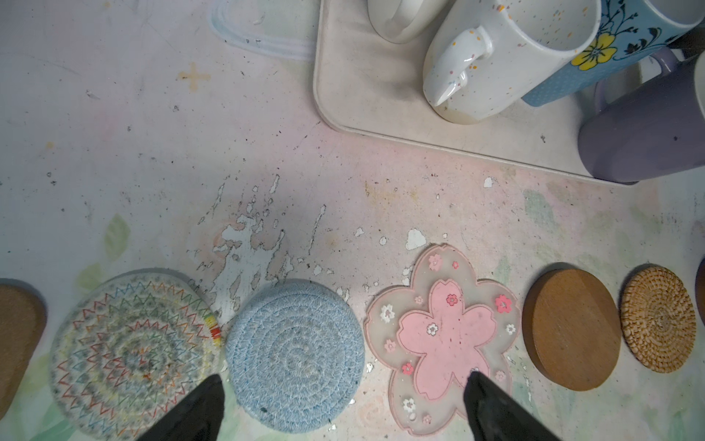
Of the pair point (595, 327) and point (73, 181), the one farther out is point (595, 327).
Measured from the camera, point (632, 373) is 11 inches away.
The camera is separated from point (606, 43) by 8 inches.
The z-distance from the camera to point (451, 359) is 9 inches.
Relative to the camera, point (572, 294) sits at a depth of 10 inches.
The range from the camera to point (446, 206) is 10 inches.
